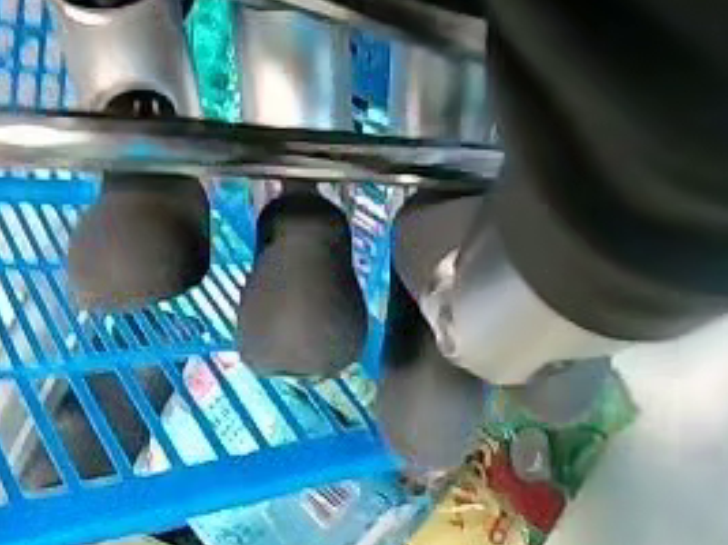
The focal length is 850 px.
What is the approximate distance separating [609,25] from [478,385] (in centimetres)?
7.1

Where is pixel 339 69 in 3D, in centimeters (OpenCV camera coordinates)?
(-0.4, -3.0, 13.4)

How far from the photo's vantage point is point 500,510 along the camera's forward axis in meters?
0.581

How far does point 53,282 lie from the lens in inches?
13.65

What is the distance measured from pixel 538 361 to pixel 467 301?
0.037ft

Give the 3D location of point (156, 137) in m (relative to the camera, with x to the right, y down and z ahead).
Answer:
(-0.026, -0.016, 0.107)

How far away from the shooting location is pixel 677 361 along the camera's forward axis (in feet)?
1.764

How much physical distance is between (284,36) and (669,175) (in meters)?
0.075

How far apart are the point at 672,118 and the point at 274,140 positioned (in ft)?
0.199

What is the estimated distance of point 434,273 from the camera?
0.368 ft

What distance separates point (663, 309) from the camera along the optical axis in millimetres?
83

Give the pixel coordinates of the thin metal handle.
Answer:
(124,145)

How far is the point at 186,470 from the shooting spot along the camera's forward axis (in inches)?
10.47

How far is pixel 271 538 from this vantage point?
558 mm

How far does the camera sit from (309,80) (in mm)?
132
